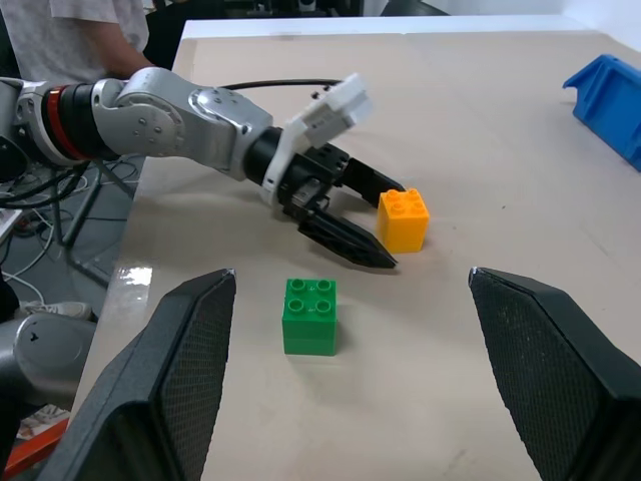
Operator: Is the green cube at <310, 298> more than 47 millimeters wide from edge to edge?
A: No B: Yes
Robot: A
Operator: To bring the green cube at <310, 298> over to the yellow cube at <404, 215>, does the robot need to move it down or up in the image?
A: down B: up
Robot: B
